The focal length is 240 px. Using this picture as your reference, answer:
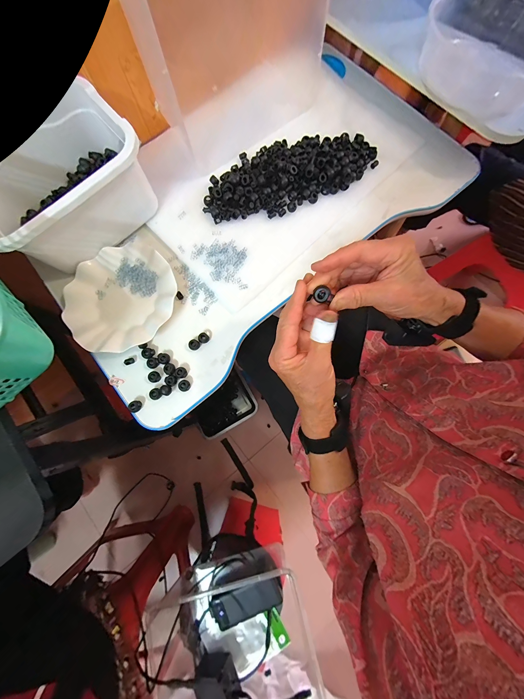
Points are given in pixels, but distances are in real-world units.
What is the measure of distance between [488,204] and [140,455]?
1324mm

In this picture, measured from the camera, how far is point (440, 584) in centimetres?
17.1

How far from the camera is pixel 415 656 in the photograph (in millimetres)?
148

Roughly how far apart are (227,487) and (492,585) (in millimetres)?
929

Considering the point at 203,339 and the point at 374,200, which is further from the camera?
the point at 374,200

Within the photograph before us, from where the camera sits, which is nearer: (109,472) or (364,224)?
(364,224)

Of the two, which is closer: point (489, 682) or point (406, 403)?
point (489, 682)

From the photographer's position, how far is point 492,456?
0.199 m

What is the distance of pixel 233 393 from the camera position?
98.1 cm

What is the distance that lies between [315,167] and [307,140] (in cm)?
8.2

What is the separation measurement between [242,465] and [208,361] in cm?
72.6

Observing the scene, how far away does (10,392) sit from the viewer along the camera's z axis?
0.870 ft

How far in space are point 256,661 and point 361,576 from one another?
590mm

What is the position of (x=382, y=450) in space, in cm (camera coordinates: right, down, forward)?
(15.1, 12.7, 30.0)

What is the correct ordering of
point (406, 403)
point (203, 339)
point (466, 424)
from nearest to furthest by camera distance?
point (466, 424), point (406, 403), point (203, 339)

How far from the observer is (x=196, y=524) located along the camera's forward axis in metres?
0.911

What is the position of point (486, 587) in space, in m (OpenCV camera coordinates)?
(0.139, 0.148, 0.148)

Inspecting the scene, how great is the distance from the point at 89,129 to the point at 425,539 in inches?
28.12

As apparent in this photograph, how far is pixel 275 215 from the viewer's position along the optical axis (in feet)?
1.424

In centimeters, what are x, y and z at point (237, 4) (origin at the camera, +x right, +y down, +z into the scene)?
(-4.2, -60.7, 42.0)

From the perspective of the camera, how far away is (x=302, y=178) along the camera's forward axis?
16.92 inches

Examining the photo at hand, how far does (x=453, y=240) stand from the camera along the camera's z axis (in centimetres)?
115.2

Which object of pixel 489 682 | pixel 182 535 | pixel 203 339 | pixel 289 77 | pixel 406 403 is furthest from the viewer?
pixel 182 535
